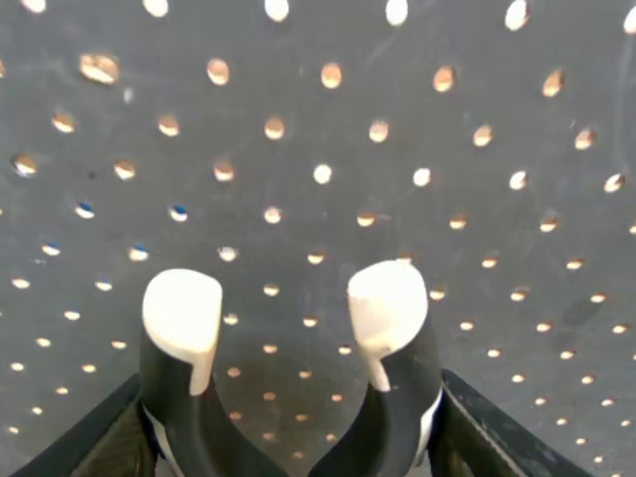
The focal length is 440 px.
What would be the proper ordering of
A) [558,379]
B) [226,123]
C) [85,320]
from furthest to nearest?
[558,379], [85,320], [226,123]

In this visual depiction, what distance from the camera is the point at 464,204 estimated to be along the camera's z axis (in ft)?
0.31

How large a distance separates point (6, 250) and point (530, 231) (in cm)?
11.9

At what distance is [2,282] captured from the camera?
0.330 ft

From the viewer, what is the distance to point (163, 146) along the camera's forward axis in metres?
0.08

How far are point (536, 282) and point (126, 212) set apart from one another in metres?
0.09

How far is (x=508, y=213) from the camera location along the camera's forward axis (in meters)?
0.10

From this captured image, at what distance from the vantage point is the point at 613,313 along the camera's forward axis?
0.373ft

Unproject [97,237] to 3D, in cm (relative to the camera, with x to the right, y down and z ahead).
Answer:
(-4.7, 0.0, 9.1)

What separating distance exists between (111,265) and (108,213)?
0.01m

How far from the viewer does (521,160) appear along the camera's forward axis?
0.297 feet

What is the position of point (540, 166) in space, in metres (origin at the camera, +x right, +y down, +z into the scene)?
(0.044, -0.014, 0.092)

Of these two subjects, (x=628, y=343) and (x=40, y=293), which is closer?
(x=40, y=293)

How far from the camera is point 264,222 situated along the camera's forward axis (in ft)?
0.30

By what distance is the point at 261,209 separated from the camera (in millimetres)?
90

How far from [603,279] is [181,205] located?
97 mm

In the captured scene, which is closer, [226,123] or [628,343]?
[226,123]

